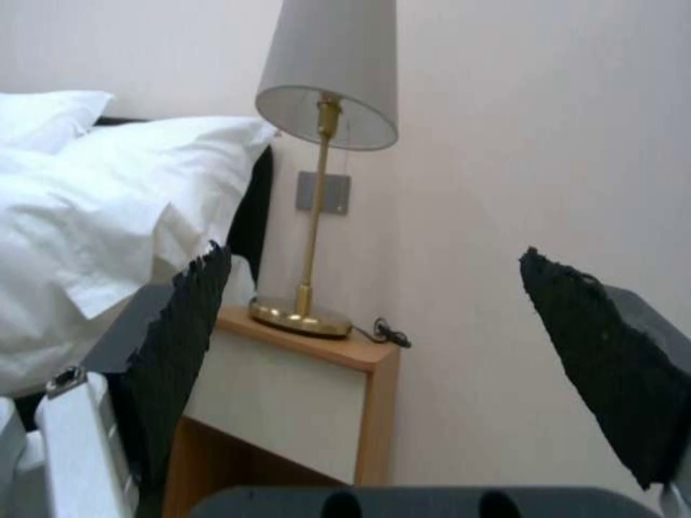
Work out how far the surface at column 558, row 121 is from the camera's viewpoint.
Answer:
approximately 92cm
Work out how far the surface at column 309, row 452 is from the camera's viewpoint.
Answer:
approximately 61cm
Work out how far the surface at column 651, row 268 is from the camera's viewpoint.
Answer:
approximately 82cm
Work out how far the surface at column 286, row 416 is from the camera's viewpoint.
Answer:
approximately 62cm
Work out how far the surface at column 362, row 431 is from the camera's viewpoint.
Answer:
approximately 59cm
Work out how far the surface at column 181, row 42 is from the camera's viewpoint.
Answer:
approximately 129cm
